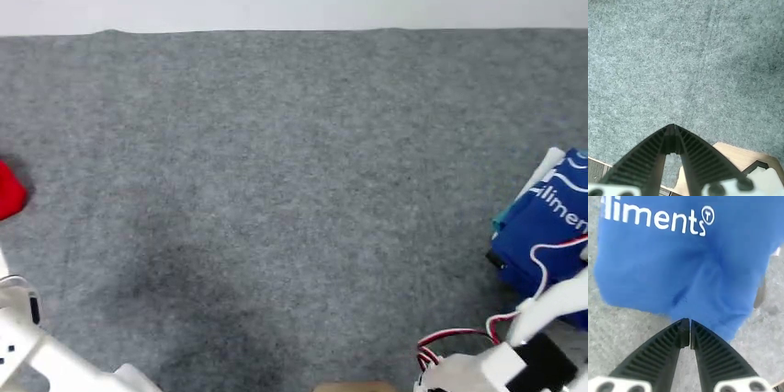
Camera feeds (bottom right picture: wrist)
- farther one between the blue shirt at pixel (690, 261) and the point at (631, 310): the point at (631, 310)
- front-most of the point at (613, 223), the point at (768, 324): the point at (613, 223)
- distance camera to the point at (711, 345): 104 mm
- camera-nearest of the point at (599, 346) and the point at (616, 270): the point at (616, 270)
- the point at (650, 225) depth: 156 mm
